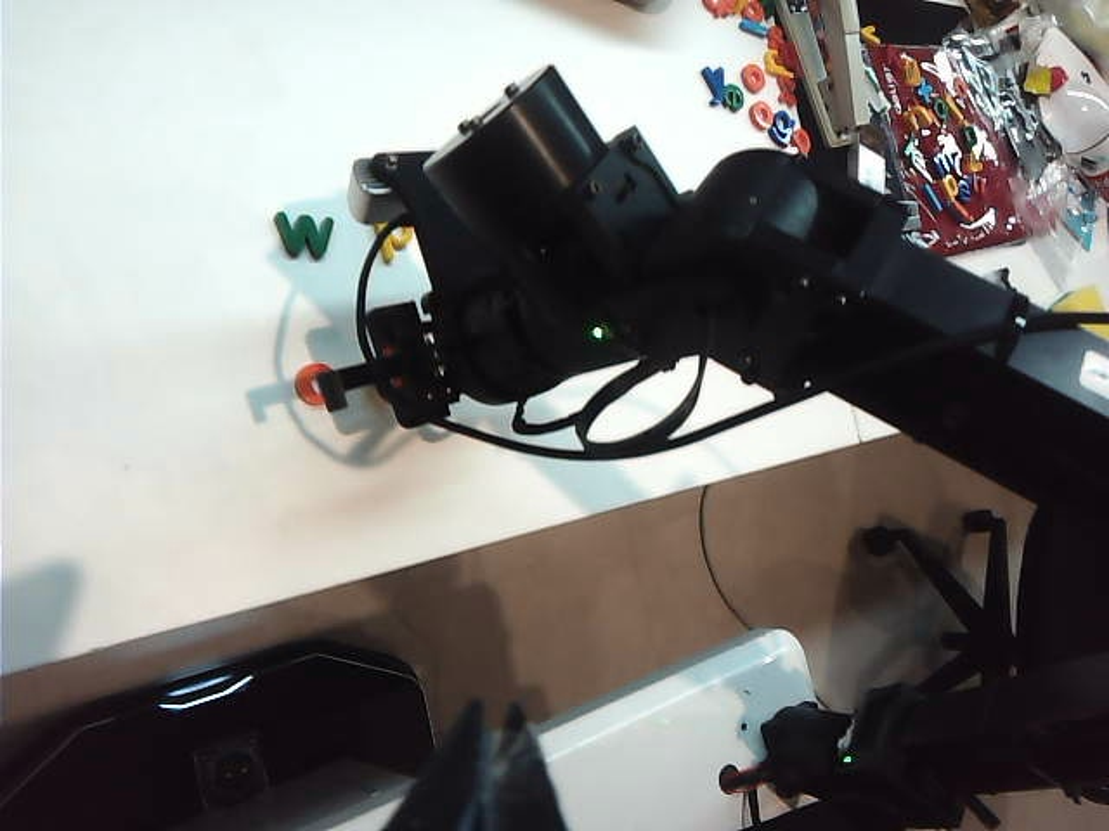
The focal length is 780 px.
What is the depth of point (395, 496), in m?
0.461
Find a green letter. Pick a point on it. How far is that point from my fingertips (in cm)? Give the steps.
Where the fingertips would meet: at (492, 732), depth ≈ 9.5 cm
Green letter: at (305, 231), depth ≈ 45.3 cm
Ahead = object depth - fingertip depth = 45.3 - 9.5 = 35.8 cm
Right of the fingertips ≈ -14.2 cm
Down from the fingertips ≈ -14.5 cm
Straight-line distance = √(ahead² + right² + down²) = √(35.8² + (-14.2)² + (-14.5)²) = 41.2 cm
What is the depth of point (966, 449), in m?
0.252
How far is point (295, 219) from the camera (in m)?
0.455
